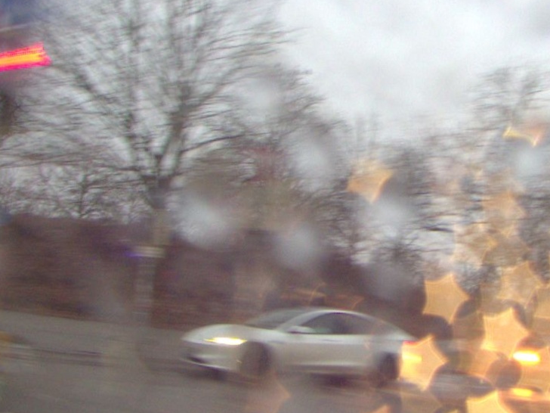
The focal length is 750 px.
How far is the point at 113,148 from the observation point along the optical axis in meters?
28.2

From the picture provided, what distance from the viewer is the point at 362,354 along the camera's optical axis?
14099mm

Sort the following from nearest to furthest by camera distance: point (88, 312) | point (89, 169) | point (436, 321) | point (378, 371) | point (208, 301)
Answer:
point (378, 371), point (88, 312), point (89, 169), point (208, 301), point (436, 321)

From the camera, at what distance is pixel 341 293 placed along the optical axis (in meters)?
33.6

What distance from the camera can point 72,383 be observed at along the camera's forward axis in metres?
10.8

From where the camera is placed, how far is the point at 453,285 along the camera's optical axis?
63586mm

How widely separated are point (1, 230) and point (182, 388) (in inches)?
747

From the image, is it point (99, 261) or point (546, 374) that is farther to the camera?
point (99, 261)

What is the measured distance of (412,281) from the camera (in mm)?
47555

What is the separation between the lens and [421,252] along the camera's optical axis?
53.3 meters

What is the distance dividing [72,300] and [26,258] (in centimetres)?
405

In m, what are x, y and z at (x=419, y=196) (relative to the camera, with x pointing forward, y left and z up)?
(29.21, -5.67, 0.42)

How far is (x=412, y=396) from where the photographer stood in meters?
13.2

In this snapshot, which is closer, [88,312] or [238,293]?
[88,312]

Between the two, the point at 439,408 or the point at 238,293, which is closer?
the point at 439,408

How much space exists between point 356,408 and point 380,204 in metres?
19.7

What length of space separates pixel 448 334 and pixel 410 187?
25158mm

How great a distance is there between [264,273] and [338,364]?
18.9m

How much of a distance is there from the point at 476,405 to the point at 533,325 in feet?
159

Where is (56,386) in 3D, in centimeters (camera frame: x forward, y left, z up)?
(1028, 288, -232)

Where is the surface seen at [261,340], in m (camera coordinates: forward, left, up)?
(13.17, 0.24, -2.26)

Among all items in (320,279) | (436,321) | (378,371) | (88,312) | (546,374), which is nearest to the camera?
(378,371)

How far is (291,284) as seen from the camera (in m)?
34.8
